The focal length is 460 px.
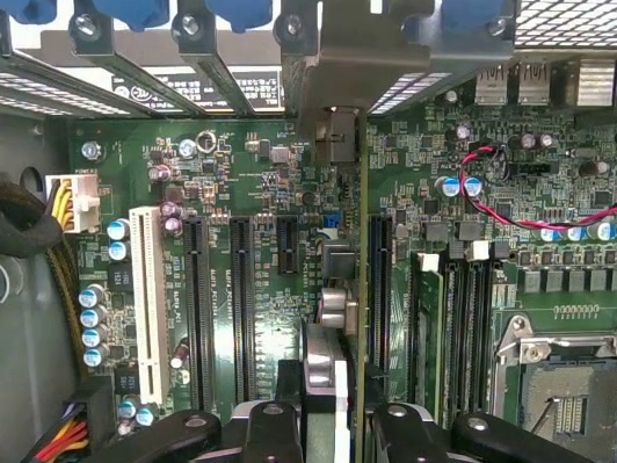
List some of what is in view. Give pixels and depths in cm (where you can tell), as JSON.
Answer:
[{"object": "motherboard", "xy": [249, 169], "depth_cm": 20.1}, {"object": "gpu", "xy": [338, 297]}]

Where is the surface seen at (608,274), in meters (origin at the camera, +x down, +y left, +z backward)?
(0.020, -0.139, -0.210)

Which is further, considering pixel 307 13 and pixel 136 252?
pixel 136 252

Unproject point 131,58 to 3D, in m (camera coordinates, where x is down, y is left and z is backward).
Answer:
(-0.038, 0.039, -0.099)

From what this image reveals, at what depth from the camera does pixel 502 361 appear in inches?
8.41

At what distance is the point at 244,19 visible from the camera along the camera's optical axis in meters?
0.084

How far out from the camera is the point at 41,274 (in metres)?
0.188

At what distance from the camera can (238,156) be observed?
0.200 m

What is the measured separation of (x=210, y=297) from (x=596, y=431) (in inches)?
7.84

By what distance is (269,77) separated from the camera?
13.1 cm

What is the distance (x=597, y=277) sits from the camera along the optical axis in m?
0.207

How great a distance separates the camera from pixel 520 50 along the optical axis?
0.165 meters

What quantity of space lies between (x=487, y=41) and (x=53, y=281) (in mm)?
191

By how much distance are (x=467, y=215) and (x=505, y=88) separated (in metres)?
0.056

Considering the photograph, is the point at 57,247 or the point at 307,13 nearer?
the point at 307,13

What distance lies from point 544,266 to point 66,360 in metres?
0.224

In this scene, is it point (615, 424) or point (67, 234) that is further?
point (615, 424)

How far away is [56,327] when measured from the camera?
0.198 m
